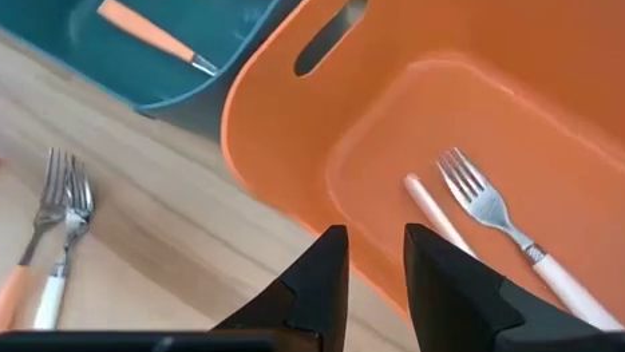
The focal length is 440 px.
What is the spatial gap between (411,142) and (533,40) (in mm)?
99

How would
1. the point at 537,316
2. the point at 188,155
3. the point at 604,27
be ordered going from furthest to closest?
the point at 188,155 > the point at 604,27 > the point at 537,316

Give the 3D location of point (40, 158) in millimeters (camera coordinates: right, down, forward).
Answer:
(-229, -15, 380)

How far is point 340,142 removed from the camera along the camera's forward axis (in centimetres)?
30.9

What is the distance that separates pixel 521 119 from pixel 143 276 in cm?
29.0

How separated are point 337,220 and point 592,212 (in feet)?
0.525

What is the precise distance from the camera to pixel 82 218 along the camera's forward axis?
1.150 ft

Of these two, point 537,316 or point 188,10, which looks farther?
point 188,10

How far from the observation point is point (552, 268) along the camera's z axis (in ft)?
0.831

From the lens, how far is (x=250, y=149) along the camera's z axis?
8.64 inches

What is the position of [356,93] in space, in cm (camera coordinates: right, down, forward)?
(3.0, -5.7, 29.4)

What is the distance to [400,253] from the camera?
282mm

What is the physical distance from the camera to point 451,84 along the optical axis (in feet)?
0.998

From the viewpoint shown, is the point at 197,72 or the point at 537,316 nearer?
the point at 537,316

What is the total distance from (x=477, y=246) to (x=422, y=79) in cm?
12.4

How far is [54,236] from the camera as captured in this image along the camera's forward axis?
1.166 feet

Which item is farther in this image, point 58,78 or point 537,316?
point 58,78

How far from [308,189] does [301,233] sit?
4.2cm

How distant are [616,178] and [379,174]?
0.150 metres

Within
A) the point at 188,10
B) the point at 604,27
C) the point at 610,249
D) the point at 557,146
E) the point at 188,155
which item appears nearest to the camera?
the point at 604,27

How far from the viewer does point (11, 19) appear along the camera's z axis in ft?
1.134

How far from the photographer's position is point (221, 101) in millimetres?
234

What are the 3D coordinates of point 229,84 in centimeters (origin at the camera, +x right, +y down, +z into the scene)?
(-4.2, -4.7, 22.3)
